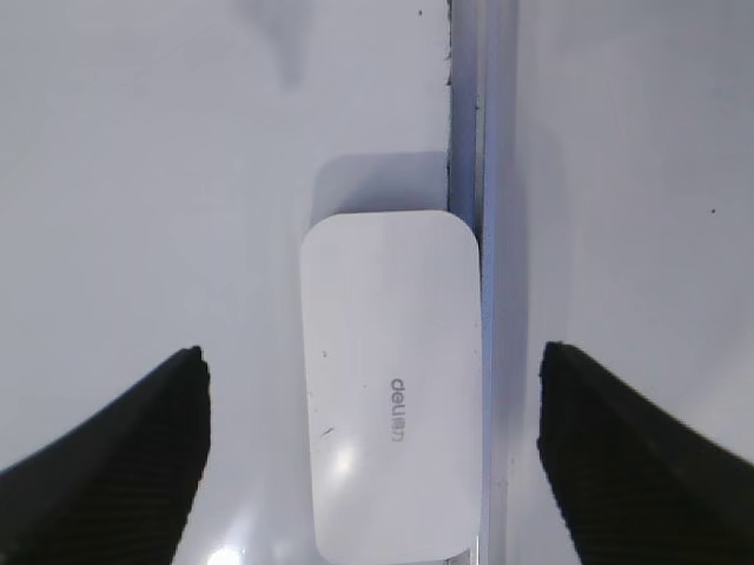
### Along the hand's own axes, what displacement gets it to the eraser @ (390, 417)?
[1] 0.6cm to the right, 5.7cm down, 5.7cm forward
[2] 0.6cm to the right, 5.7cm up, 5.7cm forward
[1]

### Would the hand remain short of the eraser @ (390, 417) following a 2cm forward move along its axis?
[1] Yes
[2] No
[1]

